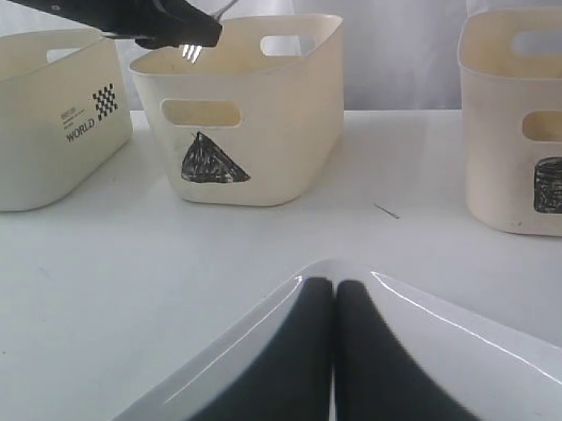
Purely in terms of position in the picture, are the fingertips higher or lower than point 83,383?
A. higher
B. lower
A. higher
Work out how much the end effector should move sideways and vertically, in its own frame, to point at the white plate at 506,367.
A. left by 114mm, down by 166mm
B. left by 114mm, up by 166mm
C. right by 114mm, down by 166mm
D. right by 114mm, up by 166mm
C. right by 114mm, down by 166mm
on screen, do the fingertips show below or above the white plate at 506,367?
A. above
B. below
A. above
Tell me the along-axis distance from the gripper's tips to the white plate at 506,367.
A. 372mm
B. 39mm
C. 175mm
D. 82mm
C. 175mm
